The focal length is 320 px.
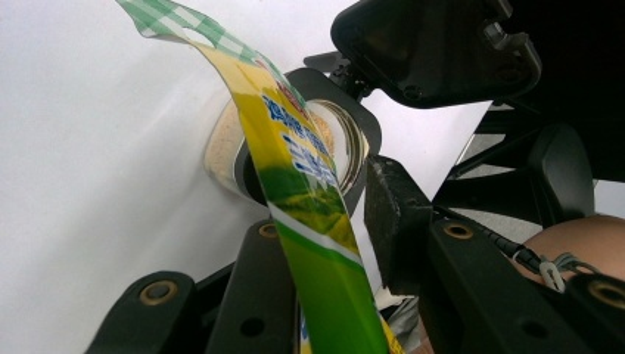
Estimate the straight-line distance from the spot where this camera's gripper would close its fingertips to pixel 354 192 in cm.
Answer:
7.7

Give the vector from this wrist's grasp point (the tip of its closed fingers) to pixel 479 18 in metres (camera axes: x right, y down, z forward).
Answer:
(0.050, -0.058, 0.001)

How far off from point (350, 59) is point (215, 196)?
13.0 cm

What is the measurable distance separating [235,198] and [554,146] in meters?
0.365

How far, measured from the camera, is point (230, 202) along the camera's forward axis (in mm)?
232

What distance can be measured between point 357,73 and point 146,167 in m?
0.140

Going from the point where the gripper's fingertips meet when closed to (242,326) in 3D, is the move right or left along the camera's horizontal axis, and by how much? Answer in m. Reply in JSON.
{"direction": "left", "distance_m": 0.022}

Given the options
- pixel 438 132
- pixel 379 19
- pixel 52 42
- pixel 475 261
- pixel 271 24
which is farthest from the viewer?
pixel 438 132

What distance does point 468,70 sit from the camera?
0.138 meters

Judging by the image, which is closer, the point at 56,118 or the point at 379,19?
the point at 379,19

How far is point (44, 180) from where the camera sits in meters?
0.173

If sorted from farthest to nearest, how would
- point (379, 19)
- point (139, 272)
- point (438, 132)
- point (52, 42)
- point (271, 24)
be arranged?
point (438, 132) > point (271, 24) > point (139, 272) > point (52, 42) > point (379, 19)

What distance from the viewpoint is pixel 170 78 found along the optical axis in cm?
20.0

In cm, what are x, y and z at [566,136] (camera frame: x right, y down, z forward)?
(30.3, -4.9, 37.8)

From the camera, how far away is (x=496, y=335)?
4.9cm

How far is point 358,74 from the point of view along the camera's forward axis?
172mm

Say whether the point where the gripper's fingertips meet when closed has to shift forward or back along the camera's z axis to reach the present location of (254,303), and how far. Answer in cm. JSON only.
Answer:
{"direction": "back", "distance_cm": 5.4}

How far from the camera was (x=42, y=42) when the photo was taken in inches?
6.49

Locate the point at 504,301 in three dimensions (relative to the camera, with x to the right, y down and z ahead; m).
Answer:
(0.033, 0.022, 0.055)

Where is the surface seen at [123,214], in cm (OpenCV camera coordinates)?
(-11.7, 2.3, 19.6)

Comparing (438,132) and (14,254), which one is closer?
(14,254)

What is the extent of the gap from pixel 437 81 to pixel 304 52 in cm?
12.6

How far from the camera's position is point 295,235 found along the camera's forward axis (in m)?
0.059

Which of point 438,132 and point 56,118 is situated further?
point 438,132

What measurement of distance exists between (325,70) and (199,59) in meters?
0.086

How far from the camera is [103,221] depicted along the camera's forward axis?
7.51 inches
